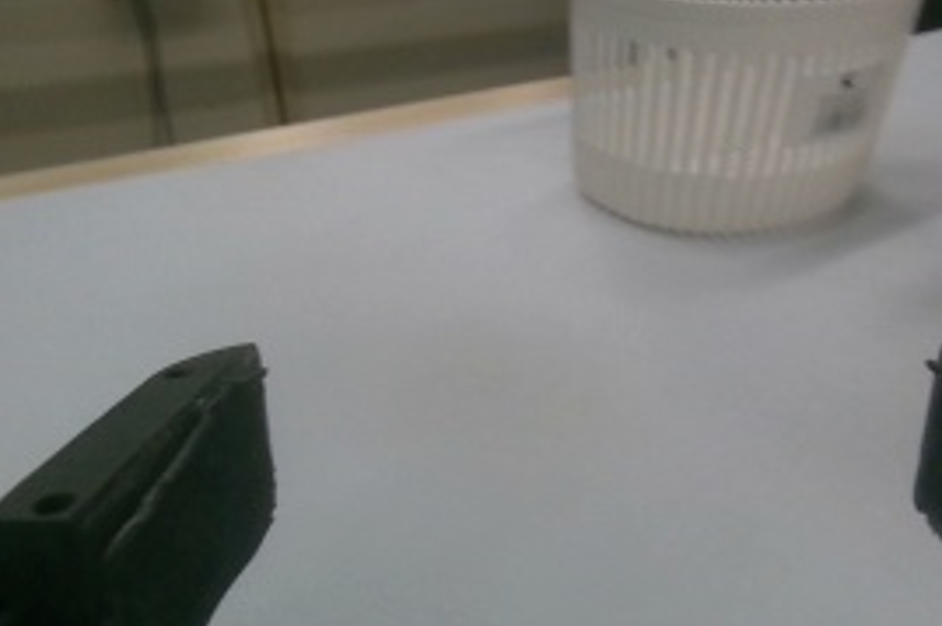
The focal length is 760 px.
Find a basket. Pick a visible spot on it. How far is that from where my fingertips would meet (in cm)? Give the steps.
Where the fingertips would meet: at (581, 382), depth ≈ 11.4 cm
Basket: at (740, 43), depth ≈ 28.3 cm
Ahead = object depth − fingertip depth = 28.3 − 11.4 = 16.9 cm
Right of the fingertips ≈ 7.4 cm
Down from the fingertips ≈ -11.5 cm
Straight-line distance = √(ahead² + right² + down²) = √(16.9² + 7.4² + (-11.5)²) = 21.7 cm
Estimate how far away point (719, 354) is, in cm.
26.9
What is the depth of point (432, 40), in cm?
156.3
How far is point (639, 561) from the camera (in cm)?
19.8
